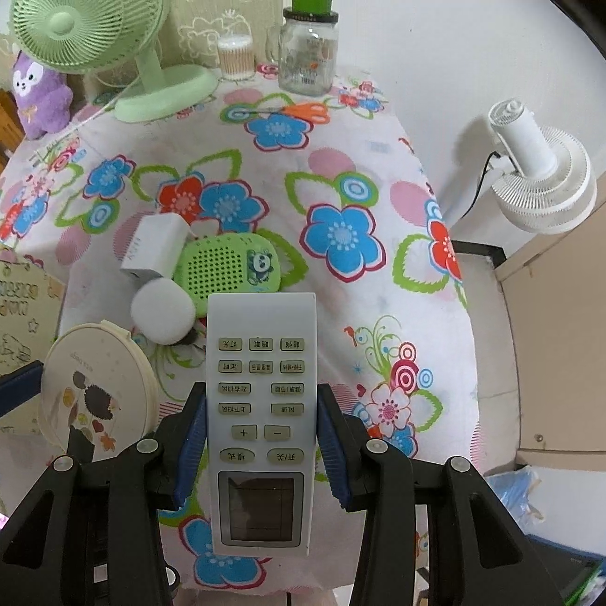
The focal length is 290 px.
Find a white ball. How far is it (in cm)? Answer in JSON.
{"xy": [164, 313], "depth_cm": 21.1}
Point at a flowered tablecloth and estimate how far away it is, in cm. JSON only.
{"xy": [357, 154], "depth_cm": 28.4}
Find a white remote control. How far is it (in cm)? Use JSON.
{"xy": [262, 420], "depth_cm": 10.7}
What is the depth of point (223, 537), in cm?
9.7
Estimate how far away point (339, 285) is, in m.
0.238
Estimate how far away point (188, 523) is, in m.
0.186
